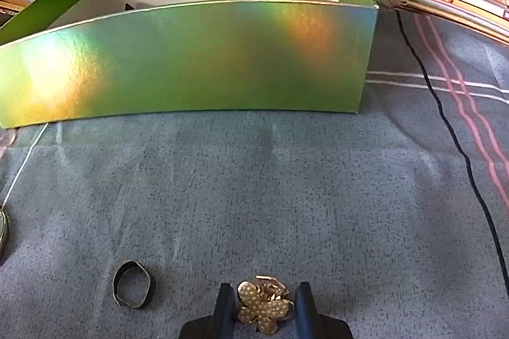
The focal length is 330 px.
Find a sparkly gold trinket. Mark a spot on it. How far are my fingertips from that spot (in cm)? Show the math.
Where the fingertips would meet: pixel (270, 301), depth ~ 12.9 cm
Sparkly gold trinket: pixel (264, 304), depth ~ 11.9 cm
Ahead = object depth - fingertip depth = 11.9 - 12.9 = -1.0 cm
Right of the fingertips ~ -0.2 cm
Down from the fingertips ~ -0.1 cm
Straight-line distance = sqrt(ahead**2 + right**2 + down**2) = sqrt((-1.0)**2 + (-0.2)**2 + (-0.1)**2) = 1.0 cm
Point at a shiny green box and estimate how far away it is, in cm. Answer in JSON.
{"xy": [246, 53], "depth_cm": 16.2}
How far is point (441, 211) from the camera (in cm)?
15.3
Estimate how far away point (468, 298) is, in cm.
12.6
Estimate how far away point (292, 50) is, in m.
0.159
